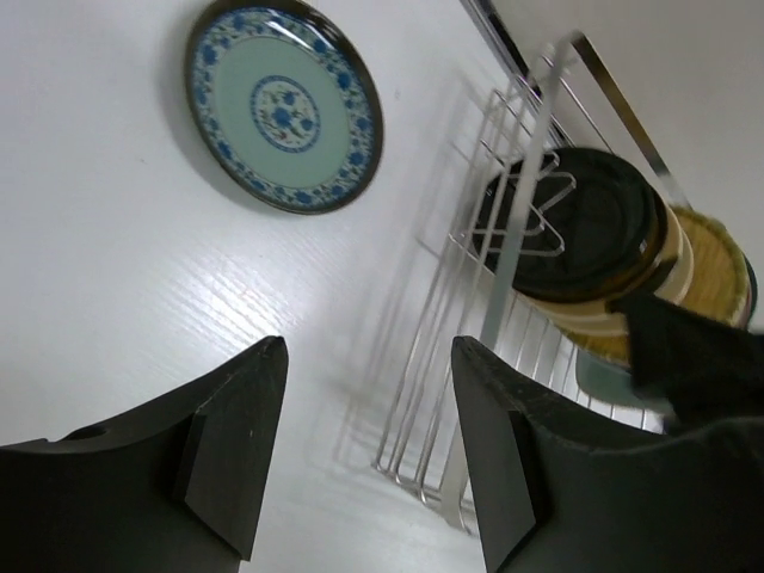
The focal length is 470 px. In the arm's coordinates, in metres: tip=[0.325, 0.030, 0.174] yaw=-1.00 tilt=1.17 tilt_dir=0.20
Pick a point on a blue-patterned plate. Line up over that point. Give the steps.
Blue-patterned plate: pixel (284, 102)
Where the gripper would land: (196, 351)
Error right in the picture ≈ 0.048 m
Error up in the picture ≈ 0.171 m
Picture right, in the arm's axes = (cos(yaw), sin(yaw)) = (cos(-1.00), sin(-1.00)) = (0.540, -0.841)
Picture up, in the arm's axes = (-sin(yaw), cos(yaw)) = (0.841, 0.540)
Move = error right * picture right + error up * picture up = 0.048 * (0.540, -0.841) + 0.171 * (0.841, 0.540) = (0.170, 0.052) m
Goal = tip + move = (0.325, 0.030) + (0.170, 0.052) = (0.495, 0.082) m
Length of the move = sqrt(0.170^2 + 0.052^2) = 0.178 m
Lined up to begin with (within 0.02 m)? 0.178 >= 0.02, so no
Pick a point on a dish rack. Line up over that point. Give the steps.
Dish rack: pixel (473, 301)
Where the gripper would land: (196, 351)
Error right in the picture ≈ 0.252 m
Error up in the picture ≈ 0.048 m
Picture right, in the arm's axes = (cos(yaw), sin(yaw)) = (cos(-1.00), sin(-1.00)) = (0.540, -0.841)
Picture up, in the arm's axes = (-sin(yaw), cos(yaw)) = (0.841, 0.540)
Move = error right * picture right + error up * picture up = 0.252 * (0.540, -0.841) + 0.048 * (0.841, 0.540) = (0.176, -0.186) m
Goal = tip + move = (0.325, 0.030) + (0.176, -0.186) = (0.501, -0.156) m
Length of the move = sqrt(0.176^2 + (-0.186)^2) = 0.256 m
Lined up to begin with (within 0.02 m)? 0.256 >= 0.02, so no
